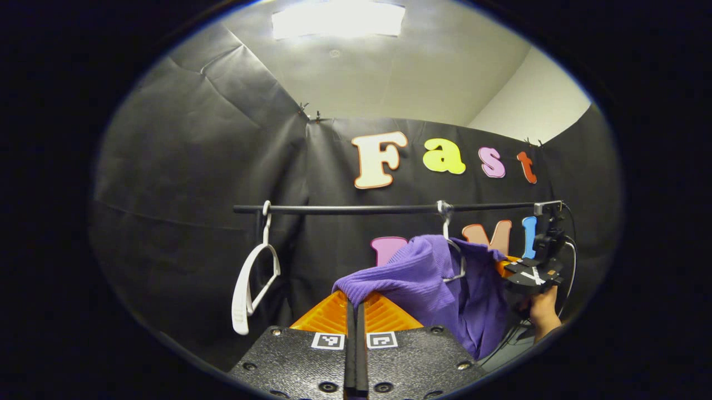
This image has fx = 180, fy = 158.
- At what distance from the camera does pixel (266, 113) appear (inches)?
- 20.1in
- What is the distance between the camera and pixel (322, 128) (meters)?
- 0.888m
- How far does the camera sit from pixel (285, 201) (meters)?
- 0.585m
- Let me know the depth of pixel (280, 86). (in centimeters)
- 57.2cm
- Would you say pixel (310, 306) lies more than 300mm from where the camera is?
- yep
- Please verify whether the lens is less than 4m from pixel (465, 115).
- yep
